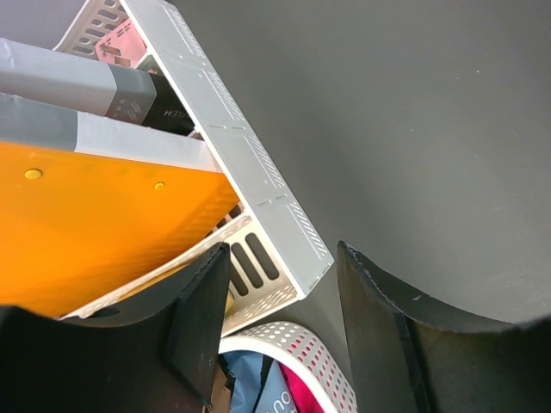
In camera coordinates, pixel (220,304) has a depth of 12.9 cm.
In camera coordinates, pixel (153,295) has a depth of 8.8 cm.
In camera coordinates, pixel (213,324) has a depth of 11.5 cm.
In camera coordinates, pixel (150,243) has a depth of 33.1 cm.
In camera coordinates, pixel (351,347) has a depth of 11.5 cm.
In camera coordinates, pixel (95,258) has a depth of 29.7 cm.
